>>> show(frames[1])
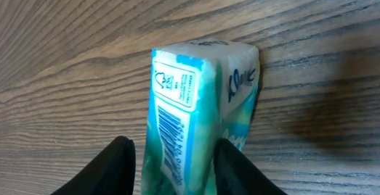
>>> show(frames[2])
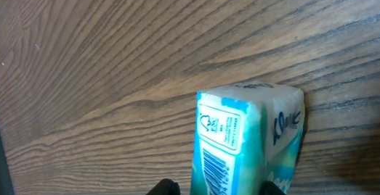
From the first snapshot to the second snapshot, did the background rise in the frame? No.
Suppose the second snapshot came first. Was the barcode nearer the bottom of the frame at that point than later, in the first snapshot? Yes.
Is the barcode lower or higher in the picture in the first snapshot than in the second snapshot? Higher.
